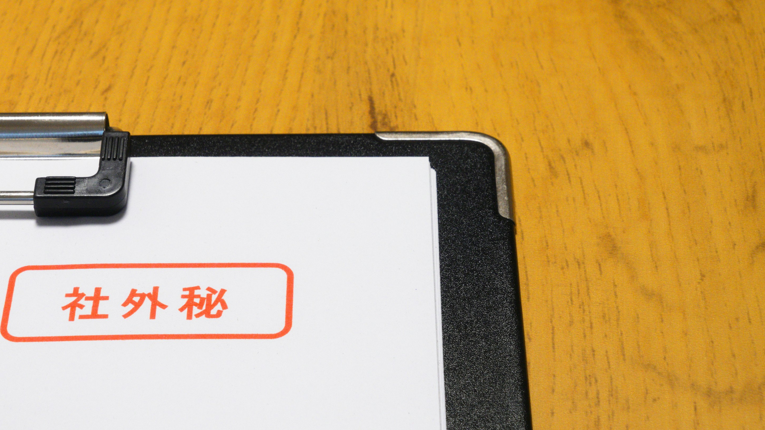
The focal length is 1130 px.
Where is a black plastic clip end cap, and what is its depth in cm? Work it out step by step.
Location: (88, 188)
Edges: (36, 215), (127, 160)
Apparent size = √((127 - 36)² + (215 - 160)²) = 106 px
Physical size ≈ 2.0 cm
Distance = focal length · physical size / apparent size = 1130 · 2.0 / 106 = 21.3 cm
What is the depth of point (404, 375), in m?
0.201
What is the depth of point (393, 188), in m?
0.220
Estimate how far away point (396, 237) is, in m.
0.214
